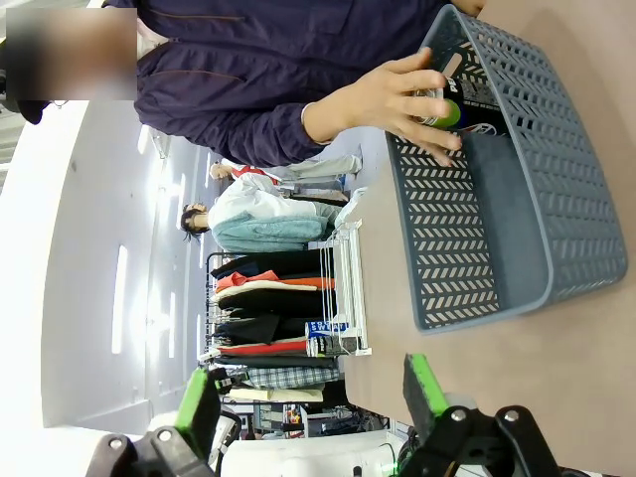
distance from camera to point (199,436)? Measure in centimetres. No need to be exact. approx. 10 cm
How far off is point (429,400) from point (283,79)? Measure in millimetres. approx. 570 mm
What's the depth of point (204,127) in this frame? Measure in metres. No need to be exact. approx. 0.64 m
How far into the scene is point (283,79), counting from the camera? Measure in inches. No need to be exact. approx. 22 in
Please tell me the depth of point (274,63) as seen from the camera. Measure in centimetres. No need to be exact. approx. 54 cm
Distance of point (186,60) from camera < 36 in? yes
